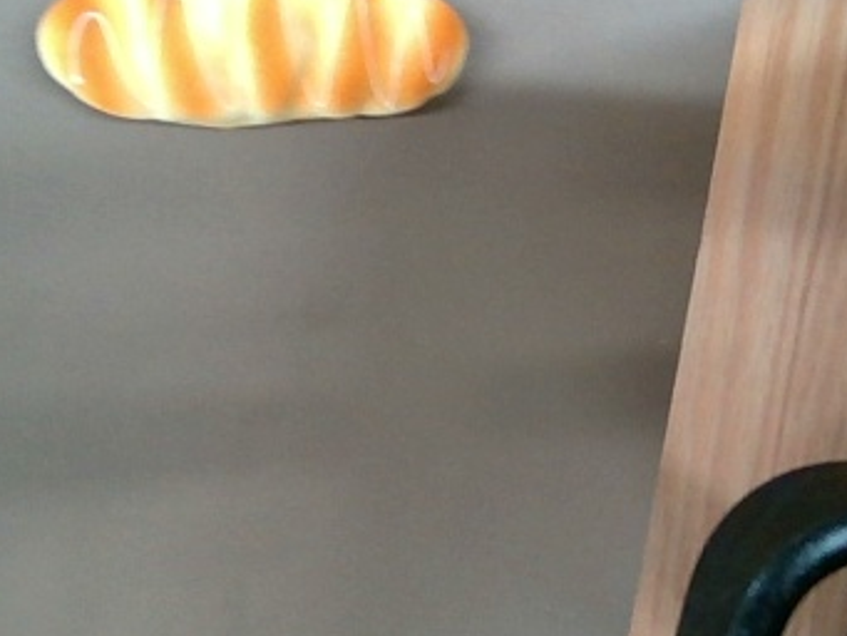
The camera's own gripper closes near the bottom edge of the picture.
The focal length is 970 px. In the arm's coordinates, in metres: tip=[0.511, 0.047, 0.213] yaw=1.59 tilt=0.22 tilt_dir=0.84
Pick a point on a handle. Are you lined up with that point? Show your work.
Handle: at (840, 560)
Spot straight below the gripper: (344, 281)
Error right in the picture ≈ 0.056 m
Error up in the picture ≈ 0.030 m, after correcting for the viewing angle (in raw pixels, the point is below the landing spot)
Picture right, in the arm's axes = (cos(yaw), sin(yaw)) = (cos(1.59), sin(1.59)) = (-0.019, 1.000)
Picture up, in the arm's axes = (-sin(yaw), cos(yaw)) = (-1.000, -0.019)
Move = error right * picture right + error up * picture up = 0.056 * (-0.019, 1.000) + 0.030 * (-1.000, -0.019) = (-0.031, 0.055) m
Target = tip + move = (0.511, 0.047) + (-0.031, 0.055) = (0.480, 0.102) m
Distance to move = sqrt((-0.031)^2 + 0.055^2) = 0.063 m
Lined up (within 0.02 m)? 0.063 >= 0.02, so no
